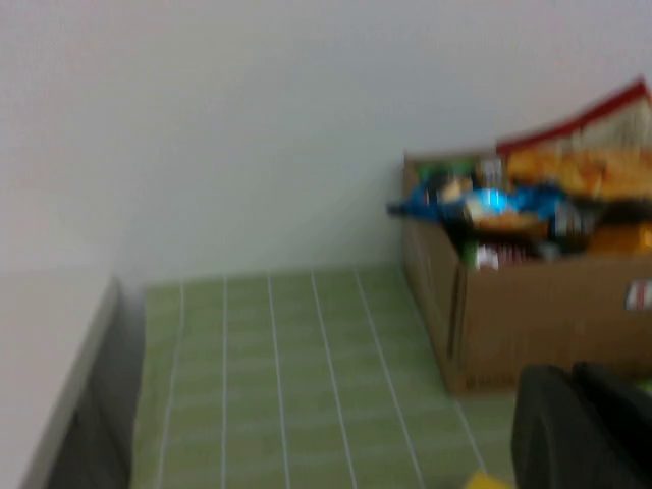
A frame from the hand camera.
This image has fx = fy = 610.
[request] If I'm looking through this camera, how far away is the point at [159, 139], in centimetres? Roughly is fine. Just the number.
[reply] 62
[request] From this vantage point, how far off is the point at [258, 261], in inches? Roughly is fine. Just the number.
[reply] 28
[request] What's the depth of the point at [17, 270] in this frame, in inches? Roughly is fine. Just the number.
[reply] 28
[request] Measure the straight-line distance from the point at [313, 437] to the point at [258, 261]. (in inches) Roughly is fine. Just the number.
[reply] 10
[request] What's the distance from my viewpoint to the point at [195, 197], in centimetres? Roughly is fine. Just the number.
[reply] 66
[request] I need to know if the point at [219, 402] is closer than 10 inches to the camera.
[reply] no
